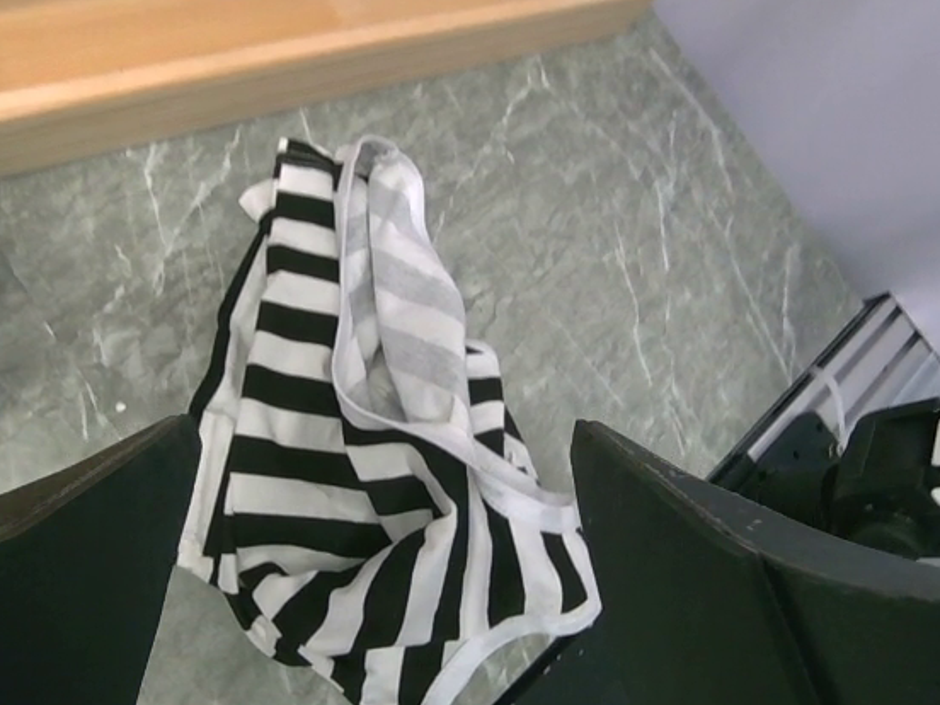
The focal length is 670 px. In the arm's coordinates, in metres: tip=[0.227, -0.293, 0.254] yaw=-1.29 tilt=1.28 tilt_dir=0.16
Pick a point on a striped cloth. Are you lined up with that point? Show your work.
Striped cloth: pixel (375, 528)
Going straight down, the gripper lands at: (233, 530)
Error right in the image ≈ 0.074 m
Error up in the image ≈ 0.006 m
Image right, in the arm's axes = (cos(yaw), sin(yaw)) = (cos(-1.29), sin(-1.29)) = (0.277, -0.961)
Image up, in the arm's axes = (-sin(yaw), cos(yaw)) = (0.961, 0.277)
Move = error right · image right + error up · image up = 0.074 · (0.277, -0.961) + 0.006 · (0.961, 0.277) = (0.026, -0.069) m
Target = tip + move = (0.227, -0.293) + (0.026, -0.069) = (0.253, -0.362) m
Distance to move = √(0.026² + (-0.069)²) = 0.074 m
Lined up (within 0.02 m)? 0.074 ≥ 0.02, so no
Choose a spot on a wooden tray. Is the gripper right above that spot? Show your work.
Wooden tray: pixel (31, 51)
Going straight down, the gripper lands at: (233, 530)
Error right in the image ≈ -0.145 m
Error up in the image ≈ 0.266 m
Image right, in the arm's axes = (cos(yaw), sin(yaw)) = (cos(-1.29), sin(-1.29)) = (0.277, -0.961)
Image up, in the arm's axes = (-sin(yaw), cos(yaw)) = (0.961, 0.277)
Move = error right · image right + error up · image up = -0.145 · (0.277, -0.961) + 0.266 · (0.961, 0.277) = (0.215, 0.213) m
Target = tip + move = (0.227, -0.293) + (0.215, 0.213) = (0.442, -0.080) m
Distance to move = √(0.215² + 0.213²) = 0.303 m
Lined up (within 0.02 m)? 0.303 ≥ 0.02, so no
